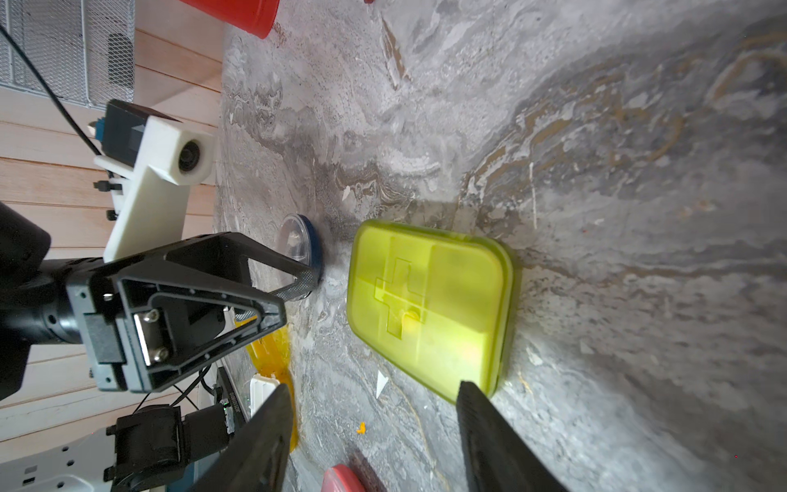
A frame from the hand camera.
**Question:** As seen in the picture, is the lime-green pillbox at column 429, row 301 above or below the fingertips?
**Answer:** Above

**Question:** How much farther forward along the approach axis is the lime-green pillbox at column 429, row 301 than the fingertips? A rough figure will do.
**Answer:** 0.04 m

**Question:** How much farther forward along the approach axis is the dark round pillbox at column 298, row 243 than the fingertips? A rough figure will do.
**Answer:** 0.16 m

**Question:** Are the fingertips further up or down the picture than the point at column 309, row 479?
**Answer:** Up

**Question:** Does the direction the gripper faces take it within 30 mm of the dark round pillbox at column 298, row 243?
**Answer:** No

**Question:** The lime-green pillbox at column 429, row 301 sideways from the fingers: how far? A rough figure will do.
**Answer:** Right 0.02 m

